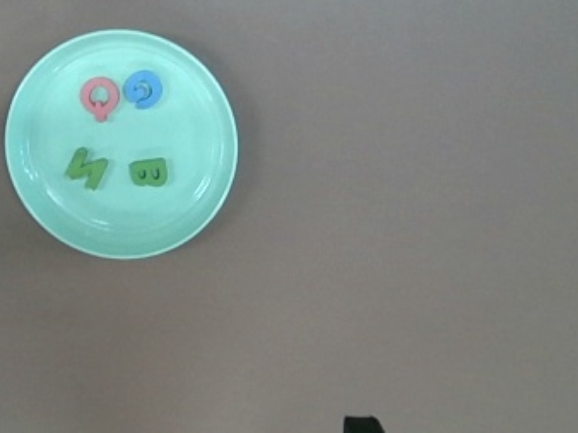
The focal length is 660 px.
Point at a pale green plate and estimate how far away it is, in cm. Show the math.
Pixel: (163, 185)
Endpoints: (5, 144), (236, 144)
Size in the image = 236 - 5 = 231 px
Real size ≈ 19.7 cm
Distance from the camera = focal length · real size / size in the image = 660 · 19.7 / 231 = 56.3 cm
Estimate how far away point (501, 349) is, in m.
0.627
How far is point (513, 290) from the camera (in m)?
0.612
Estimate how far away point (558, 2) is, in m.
0.547
